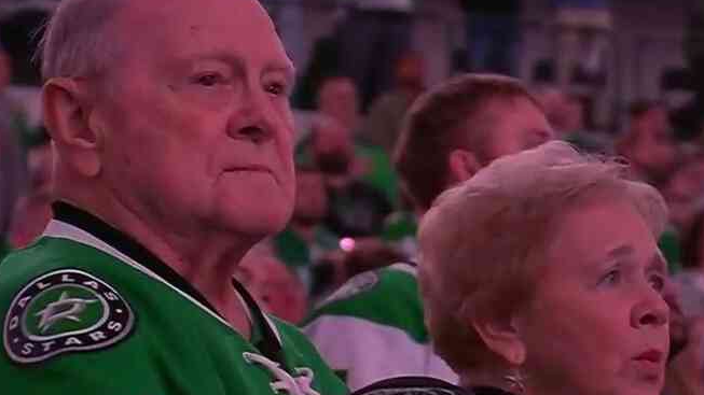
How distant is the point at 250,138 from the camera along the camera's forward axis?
5104mm

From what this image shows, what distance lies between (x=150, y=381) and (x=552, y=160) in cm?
190

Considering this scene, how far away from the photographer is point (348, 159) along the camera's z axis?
62.6ft

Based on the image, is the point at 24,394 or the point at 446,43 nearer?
the point at 24,394

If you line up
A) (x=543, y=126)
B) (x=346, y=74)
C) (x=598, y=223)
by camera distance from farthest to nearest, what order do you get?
1. (x=346, y=74)
2. (x=543, y=126)
3. (x=598, y=223)

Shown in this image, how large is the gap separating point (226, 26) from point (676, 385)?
8043mm

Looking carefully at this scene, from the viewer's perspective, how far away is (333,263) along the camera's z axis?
15.8 metres

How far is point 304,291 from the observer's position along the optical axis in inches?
571

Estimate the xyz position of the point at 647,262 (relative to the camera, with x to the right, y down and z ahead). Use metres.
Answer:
(0.42, 0.09, 6.40)

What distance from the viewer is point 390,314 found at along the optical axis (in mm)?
8515

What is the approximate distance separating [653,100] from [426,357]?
17.4 meters

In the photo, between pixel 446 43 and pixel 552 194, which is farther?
pixel 446 43

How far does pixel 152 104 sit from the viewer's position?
505cm

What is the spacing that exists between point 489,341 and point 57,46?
137 centimetres

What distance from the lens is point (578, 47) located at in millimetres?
26316

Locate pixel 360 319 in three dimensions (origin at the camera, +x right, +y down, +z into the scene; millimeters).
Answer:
(16, 229, 8523)

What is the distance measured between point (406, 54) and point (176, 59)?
56.8ft

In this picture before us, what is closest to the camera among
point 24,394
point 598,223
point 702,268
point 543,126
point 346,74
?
point 24,394

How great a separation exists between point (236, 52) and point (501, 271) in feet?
4.45

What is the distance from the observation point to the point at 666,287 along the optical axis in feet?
25.7

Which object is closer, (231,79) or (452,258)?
(231,79)

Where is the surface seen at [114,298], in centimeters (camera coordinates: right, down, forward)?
(-25, 11, 487)

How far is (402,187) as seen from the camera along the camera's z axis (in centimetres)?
924
